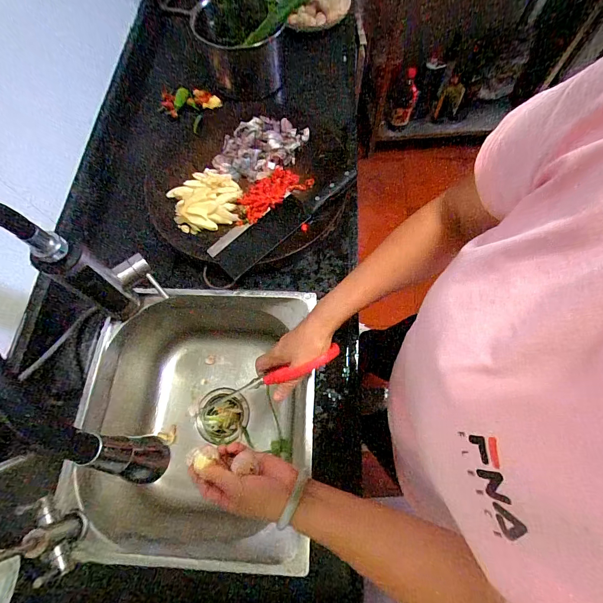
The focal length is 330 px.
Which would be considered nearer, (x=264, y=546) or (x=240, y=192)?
(x=264, y=546)

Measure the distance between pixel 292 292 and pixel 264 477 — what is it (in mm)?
299

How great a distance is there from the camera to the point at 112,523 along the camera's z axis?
491 mm

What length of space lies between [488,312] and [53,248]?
1.488 ft

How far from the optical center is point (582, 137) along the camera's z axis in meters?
0.215

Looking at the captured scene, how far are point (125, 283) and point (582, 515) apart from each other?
565 mm

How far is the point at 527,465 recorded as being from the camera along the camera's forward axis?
0.187 m

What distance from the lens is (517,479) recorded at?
19.0cm

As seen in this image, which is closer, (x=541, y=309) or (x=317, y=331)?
(x=541, y=309)

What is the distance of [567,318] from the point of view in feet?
0.643

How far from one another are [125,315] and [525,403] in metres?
0.581

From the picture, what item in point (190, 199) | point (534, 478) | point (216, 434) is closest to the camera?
point (534, 478)

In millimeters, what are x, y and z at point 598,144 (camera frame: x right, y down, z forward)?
(175, -93, 197)

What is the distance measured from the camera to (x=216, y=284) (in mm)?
586

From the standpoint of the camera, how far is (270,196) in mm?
600

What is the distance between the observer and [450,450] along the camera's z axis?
0.241m

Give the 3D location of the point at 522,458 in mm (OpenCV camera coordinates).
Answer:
(126, 90, 191)

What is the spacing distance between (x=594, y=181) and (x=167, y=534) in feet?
2.111

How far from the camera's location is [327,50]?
79.5cm

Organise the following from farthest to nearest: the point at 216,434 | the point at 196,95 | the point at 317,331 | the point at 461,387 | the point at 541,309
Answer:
the point at 196,95 → the point at 216,434 → the point at 317,331 → the point at 461,387 → the point at 541,309

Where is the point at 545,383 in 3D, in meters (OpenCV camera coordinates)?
(0.144, 0.048, 0.197)

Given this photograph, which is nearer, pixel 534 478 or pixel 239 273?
pixel 534 478

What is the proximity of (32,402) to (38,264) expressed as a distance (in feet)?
0.766
